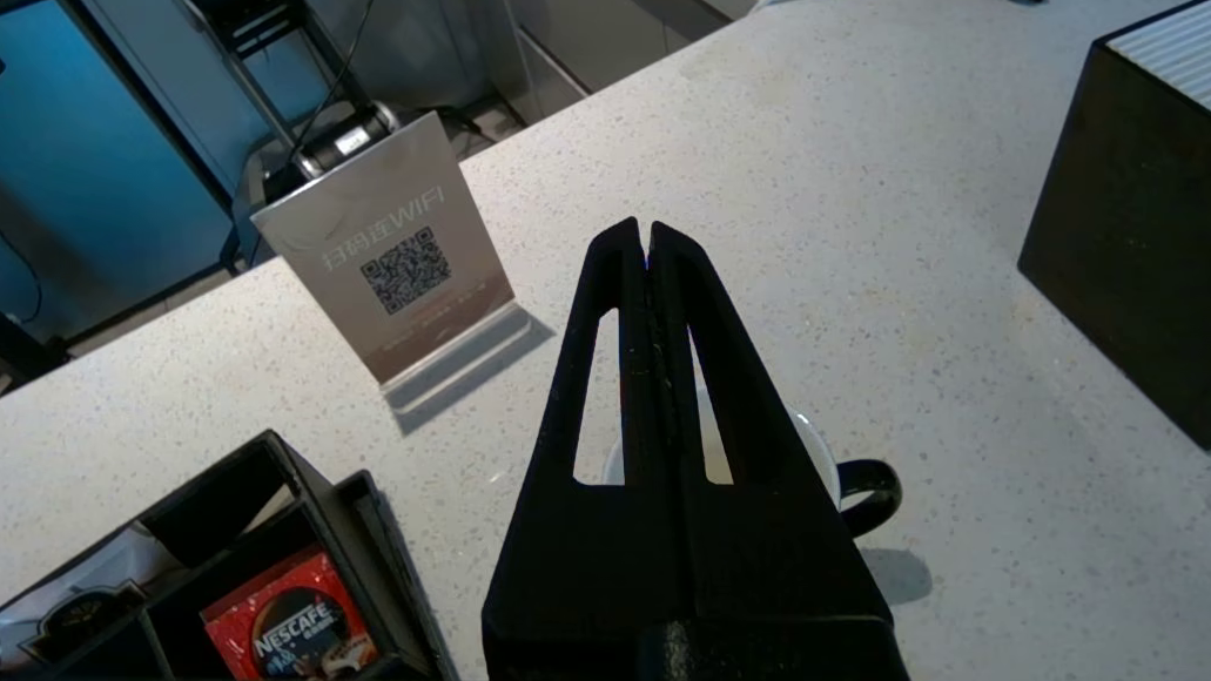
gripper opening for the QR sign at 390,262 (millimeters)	44
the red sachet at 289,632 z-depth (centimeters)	34.1
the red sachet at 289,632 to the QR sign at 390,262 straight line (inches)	7.3
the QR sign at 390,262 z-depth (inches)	16.3
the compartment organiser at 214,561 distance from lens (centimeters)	33.1
